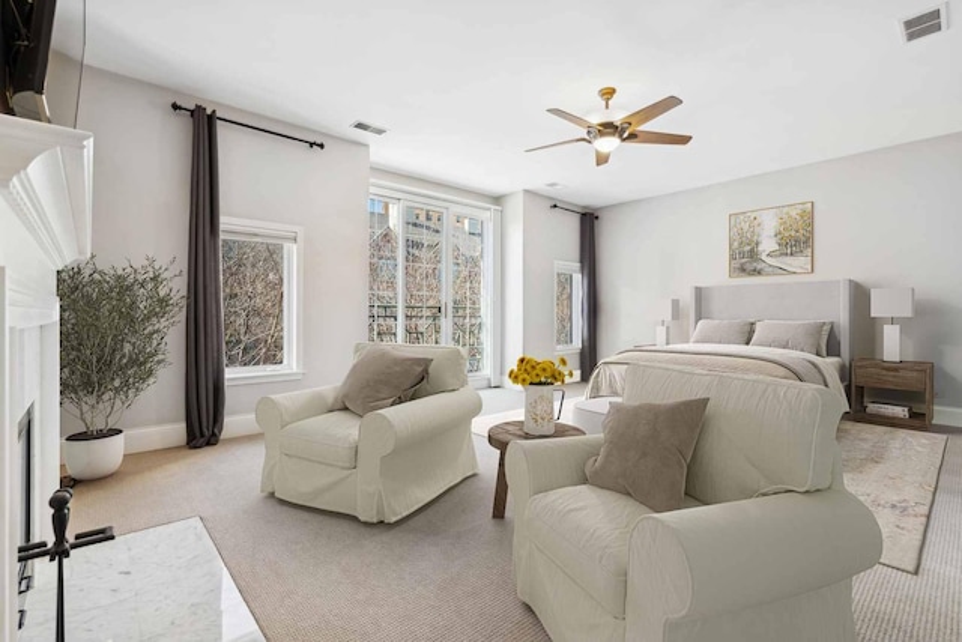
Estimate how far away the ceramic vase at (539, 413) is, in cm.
232.8
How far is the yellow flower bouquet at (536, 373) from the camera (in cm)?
240.0
